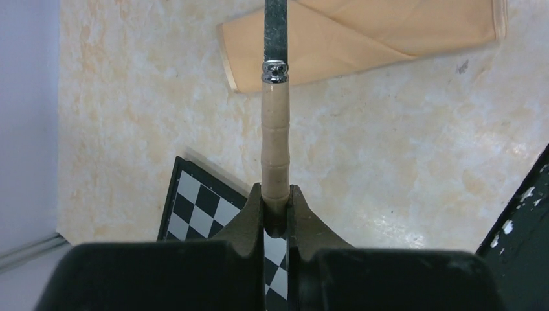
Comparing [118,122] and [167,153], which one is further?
[118,122]

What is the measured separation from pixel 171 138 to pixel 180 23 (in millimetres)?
158

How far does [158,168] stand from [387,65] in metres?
0.35

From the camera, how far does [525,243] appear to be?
0.23 metres

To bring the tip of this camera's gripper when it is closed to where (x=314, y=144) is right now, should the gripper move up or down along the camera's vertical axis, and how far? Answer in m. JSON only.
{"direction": "up", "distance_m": 0.032}

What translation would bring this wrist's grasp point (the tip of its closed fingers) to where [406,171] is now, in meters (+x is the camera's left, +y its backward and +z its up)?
(-0.123, -0.119, 0.004)

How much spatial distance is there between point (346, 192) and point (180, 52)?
0.925ft

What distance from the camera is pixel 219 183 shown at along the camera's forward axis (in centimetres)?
36.6

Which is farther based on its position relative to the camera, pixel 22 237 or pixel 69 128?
pixel 22 237

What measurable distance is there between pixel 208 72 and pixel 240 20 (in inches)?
3.43

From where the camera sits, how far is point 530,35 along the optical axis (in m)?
0.21

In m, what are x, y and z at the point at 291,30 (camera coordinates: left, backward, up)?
(-0.012, -0.274, 0.123)

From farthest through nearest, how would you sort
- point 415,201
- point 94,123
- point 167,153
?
1. point 94,123
2. point 167,153
3. point 415,201

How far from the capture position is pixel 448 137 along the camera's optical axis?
0.810 ft

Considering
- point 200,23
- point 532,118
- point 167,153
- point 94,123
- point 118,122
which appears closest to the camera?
point 532,118

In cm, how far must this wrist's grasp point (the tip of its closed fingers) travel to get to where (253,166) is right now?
20.5

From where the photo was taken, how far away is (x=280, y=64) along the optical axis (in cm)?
8.9

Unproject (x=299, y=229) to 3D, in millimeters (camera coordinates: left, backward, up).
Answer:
(-6, -83, -22)

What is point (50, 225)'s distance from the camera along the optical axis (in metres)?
0.66

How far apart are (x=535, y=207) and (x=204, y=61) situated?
0.37 meters

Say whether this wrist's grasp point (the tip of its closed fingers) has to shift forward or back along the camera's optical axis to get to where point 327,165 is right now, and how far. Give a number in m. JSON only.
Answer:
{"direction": "forward", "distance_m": 0.156}

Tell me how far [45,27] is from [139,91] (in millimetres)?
259

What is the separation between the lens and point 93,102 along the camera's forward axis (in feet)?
1.61

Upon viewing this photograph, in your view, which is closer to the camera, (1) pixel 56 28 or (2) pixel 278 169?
(2) pixel 278 169

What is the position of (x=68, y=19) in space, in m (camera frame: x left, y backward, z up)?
(0.368, -0.482, 0.237)

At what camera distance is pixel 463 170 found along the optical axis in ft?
0.81

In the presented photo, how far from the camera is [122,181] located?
0.49m
